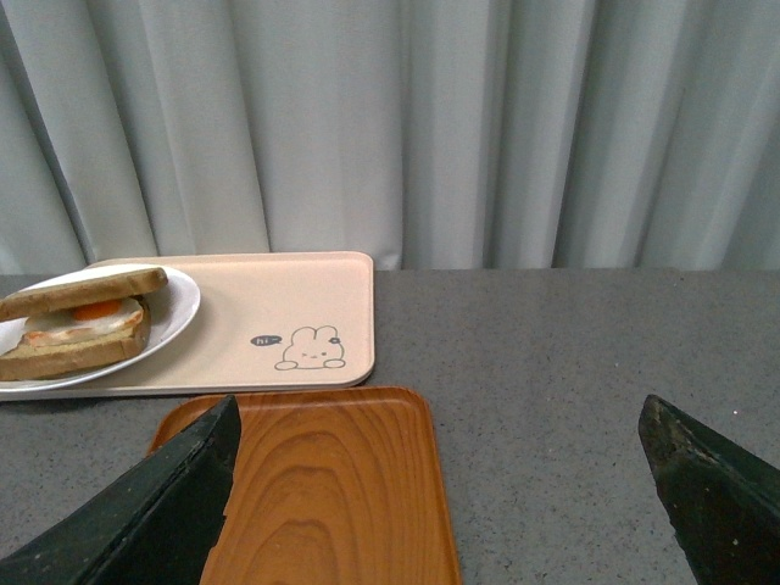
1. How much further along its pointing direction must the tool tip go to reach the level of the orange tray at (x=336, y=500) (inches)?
5.9
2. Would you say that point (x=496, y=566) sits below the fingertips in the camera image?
yes
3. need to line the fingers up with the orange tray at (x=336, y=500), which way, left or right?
left
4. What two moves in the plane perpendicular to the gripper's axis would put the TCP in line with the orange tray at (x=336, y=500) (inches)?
1.8 to the left, then 8.9 down
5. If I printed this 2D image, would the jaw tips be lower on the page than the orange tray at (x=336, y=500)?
no
